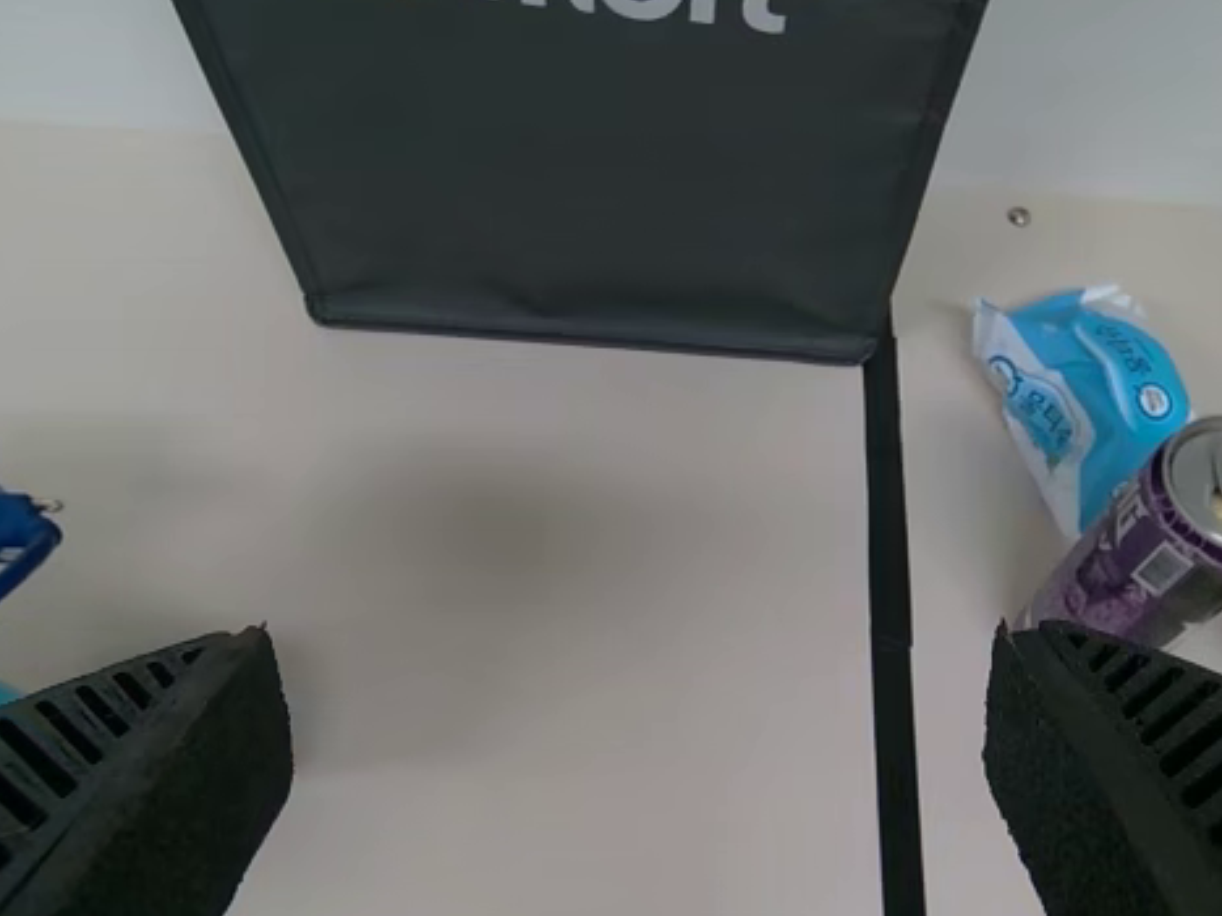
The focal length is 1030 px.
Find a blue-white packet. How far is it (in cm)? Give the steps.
Location: (1095, 393)
Opposite edges: (1011, 427), (1163, 351)
Size in the image = √((1163 − 1011)² + (427 − 351)²) = 170 px
Actual size ≈ 7.8 cm
Distance from the camera = focal length × actual size ÷ size in the image = 1030 × 7.8 ÷ 170 = 47.3 cm
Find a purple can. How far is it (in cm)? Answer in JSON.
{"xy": [1218, 511], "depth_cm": 33.9}
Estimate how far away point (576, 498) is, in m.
0.488
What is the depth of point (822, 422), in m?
0.517
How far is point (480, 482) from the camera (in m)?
0.487
